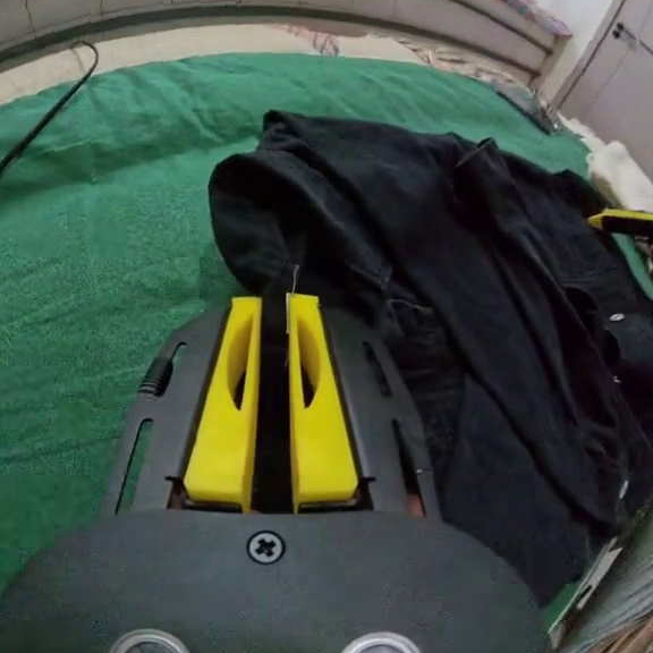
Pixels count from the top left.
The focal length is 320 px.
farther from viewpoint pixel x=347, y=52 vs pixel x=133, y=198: pixel x=347, y=52
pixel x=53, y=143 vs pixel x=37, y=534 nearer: pixel x=37, y=534
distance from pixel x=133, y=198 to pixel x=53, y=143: 0.135 m
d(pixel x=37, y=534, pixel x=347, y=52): 0.786 m
